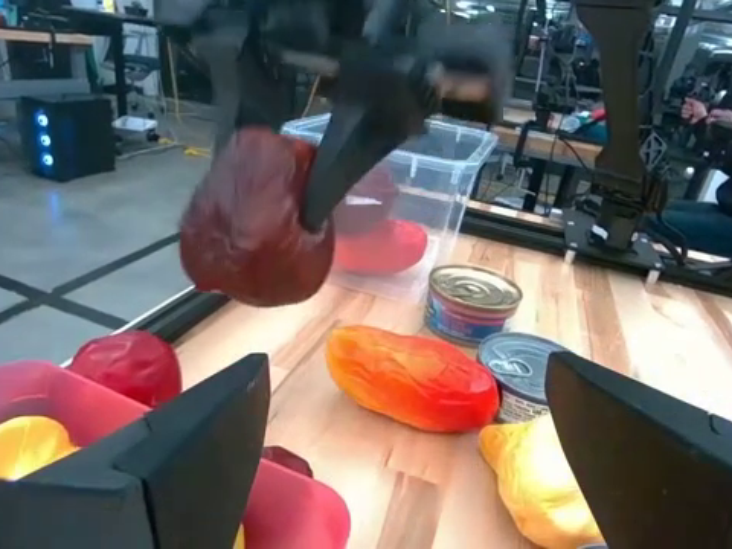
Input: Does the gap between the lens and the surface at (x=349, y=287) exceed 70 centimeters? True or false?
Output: false
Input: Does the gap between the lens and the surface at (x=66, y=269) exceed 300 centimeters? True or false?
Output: false
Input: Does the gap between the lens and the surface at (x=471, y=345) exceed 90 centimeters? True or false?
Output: false
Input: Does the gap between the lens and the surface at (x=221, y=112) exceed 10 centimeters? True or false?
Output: true
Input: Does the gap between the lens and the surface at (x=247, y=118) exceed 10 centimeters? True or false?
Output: true
